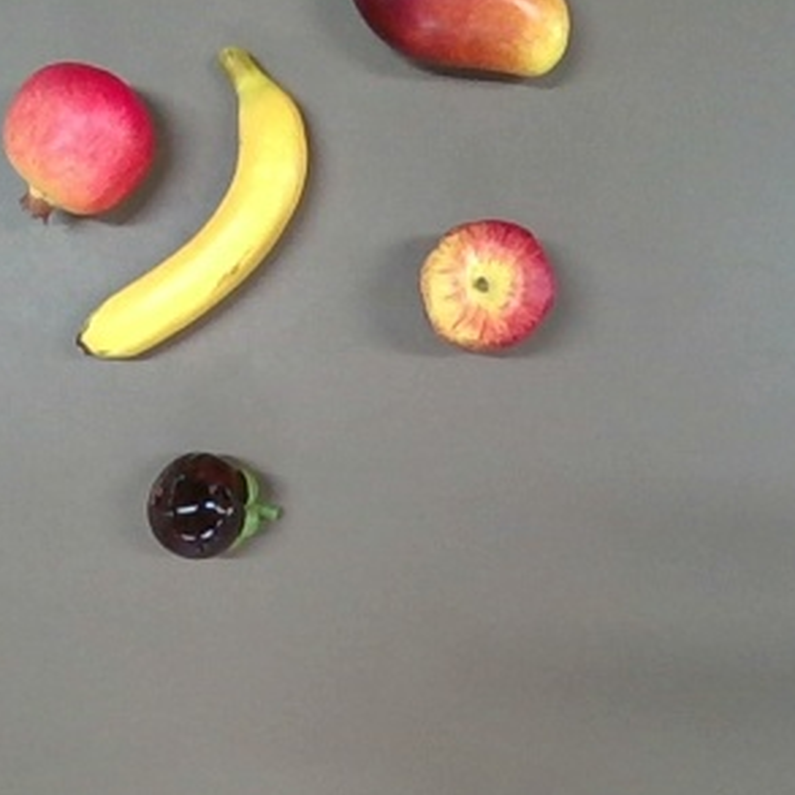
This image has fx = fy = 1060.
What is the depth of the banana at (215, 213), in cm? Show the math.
True span ~ 16.6 cm
Opposite edges: (147, 352), (279, 87)
Span in pixels = sqrt((279 - 147)**2 + (352 - 87)**2) = 296 px
Distance = focal length * true span / span in pixels = 1060 * 16.6 / 296 = 59.4 cm
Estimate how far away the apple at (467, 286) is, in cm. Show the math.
True span ~ 7.0 cm
Opposite edges: (421, 286), (554, 286)
Span in pixels = 554 - 421 = 133 px
Distance = focal length * true span / span in pixels = 1060 * 7.0 / 133 = 55.8 cm
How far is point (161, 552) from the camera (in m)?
0.657
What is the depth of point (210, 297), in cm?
59.5
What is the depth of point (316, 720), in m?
0.667
